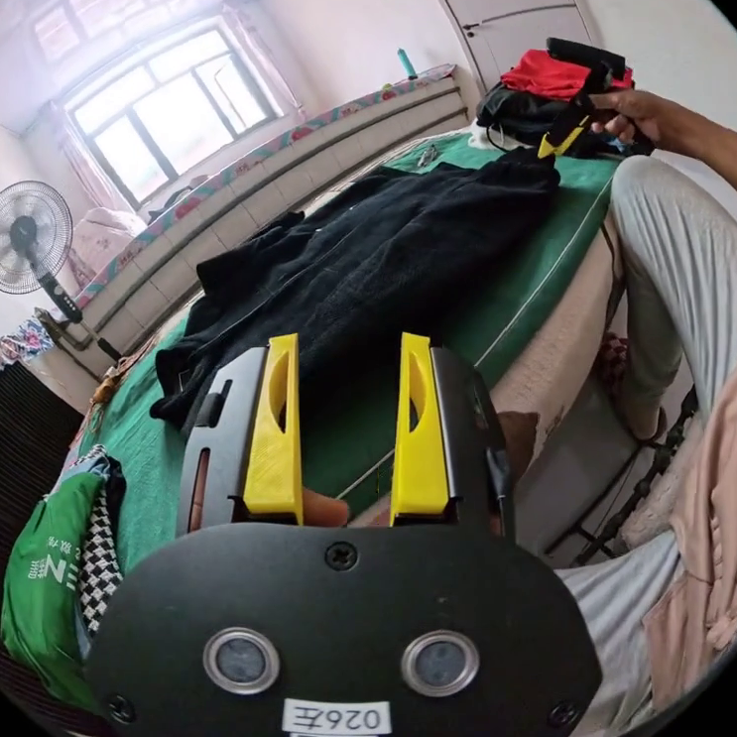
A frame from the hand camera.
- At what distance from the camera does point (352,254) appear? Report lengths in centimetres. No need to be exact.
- 47 centimeters
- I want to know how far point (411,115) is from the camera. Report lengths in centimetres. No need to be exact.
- 151 centimeters
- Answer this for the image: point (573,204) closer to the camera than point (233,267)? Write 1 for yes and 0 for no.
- 1
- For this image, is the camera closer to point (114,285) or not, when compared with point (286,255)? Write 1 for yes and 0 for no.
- 0
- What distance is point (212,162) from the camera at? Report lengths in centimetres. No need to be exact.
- 245 centimeters
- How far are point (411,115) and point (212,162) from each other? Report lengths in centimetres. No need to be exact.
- 249 centimeters
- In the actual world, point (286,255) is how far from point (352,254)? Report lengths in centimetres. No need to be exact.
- 22 centimeters
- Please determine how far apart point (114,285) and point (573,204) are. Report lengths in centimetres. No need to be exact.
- 186 centimeters
